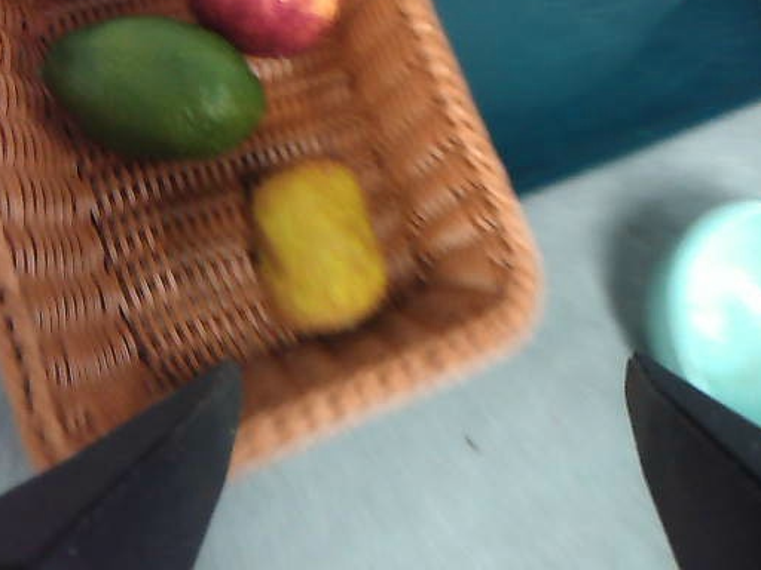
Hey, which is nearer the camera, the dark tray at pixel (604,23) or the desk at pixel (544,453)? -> desk
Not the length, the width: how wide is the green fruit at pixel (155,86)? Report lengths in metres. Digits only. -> 0.058
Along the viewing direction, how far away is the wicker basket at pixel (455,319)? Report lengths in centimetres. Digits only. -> 27.5
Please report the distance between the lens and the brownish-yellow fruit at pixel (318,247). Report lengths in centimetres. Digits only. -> 27.3
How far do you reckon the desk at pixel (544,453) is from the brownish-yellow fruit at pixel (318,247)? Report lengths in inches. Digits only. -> 6.0
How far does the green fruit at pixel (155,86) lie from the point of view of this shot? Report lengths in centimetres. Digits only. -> 26.3
